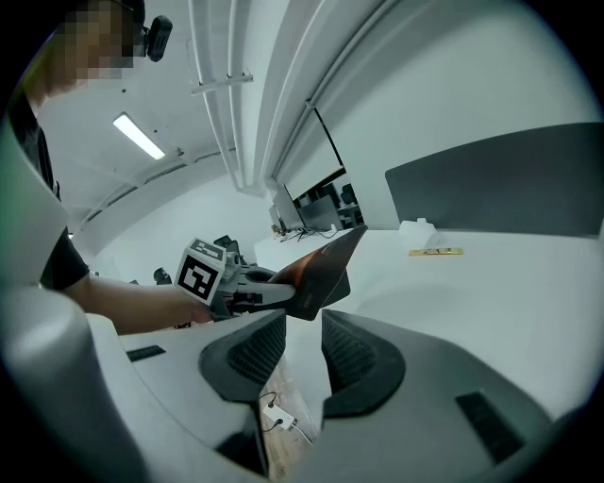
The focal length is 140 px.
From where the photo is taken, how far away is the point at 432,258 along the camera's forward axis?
304mm

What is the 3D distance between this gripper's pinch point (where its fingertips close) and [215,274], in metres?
0.134

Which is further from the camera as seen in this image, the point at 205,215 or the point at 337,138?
the point at 205,215

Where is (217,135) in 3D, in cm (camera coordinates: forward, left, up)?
(110.7, 86.3, 104.9)

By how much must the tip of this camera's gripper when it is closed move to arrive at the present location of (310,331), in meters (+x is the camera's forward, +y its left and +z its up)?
(0.177, -0.023, -0.150)

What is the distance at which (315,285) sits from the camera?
23.0 centimetres

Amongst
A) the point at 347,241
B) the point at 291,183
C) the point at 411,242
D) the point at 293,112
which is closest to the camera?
the point at 347,241

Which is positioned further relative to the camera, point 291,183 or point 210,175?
point 210,175

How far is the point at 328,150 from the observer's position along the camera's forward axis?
41.00 inches

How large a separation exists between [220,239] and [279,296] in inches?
102.90

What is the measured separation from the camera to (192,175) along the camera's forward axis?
2719mm

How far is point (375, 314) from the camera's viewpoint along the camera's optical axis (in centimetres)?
25.2

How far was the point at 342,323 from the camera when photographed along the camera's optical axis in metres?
0.086

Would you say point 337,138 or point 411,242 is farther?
point 337,138

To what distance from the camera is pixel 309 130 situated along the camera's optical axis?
1107 millimetres

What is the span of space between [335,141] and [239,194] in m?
2.779

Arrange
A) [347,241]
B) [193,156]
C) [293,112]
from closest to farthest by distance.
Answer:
[347,241], [293,112], [193,156]

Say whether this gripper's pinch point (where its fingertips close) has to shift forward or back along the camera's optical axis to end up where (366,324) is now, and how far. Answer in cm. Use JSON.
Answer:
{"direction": "back", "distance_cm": 2.5}

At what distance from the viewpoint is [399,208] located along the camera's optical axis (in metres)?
0.486

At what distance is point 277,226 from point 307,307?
2.214 m

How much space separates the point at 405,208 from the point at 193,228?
3626 millimetres

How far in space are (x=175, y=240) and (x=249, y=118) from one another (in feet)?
9.706

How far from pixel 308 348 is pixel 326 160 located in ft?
4.204

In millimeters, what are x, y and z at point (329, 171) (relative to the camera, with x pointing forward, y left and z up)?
(1162, -227, 601)

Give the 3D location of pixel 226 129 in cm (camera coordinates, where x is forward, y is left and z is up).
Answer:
(236.8, 163.4, 235.2)

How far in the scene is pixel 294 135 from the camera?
4.240ft

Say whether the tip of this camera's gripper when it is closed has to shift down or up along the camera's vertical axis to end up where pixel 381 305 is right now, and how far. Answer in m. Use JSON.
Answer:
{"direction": "down", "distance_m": 0.086}
